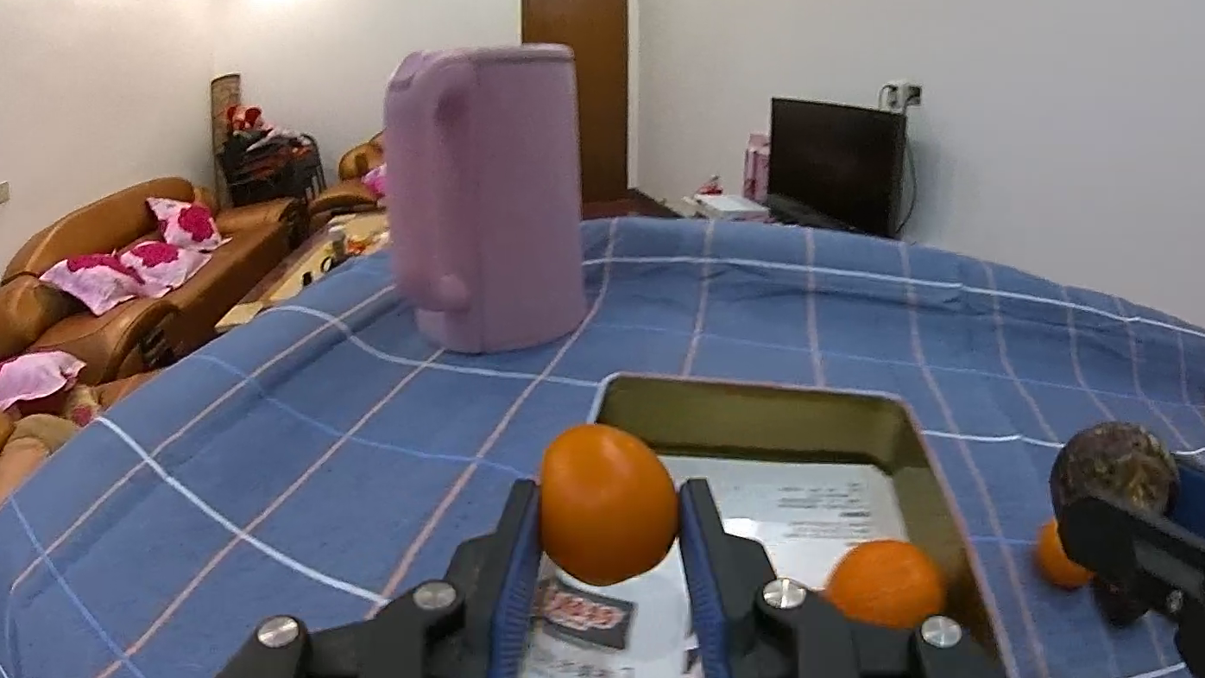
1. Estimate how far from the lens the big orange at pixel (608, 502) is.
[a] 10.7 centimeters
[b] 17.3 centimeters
a
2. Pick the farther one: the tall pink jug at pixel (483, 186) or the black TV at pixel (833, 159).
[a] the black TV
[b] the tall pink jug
a
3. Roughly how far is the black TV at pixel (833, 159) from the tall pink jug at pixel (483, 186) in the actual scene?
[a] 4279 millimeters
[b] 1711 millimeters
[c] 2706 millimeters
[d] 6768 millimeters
b
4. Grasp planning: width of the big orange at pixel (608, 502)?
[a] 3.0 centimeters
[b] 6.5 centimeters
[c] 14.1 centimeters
a
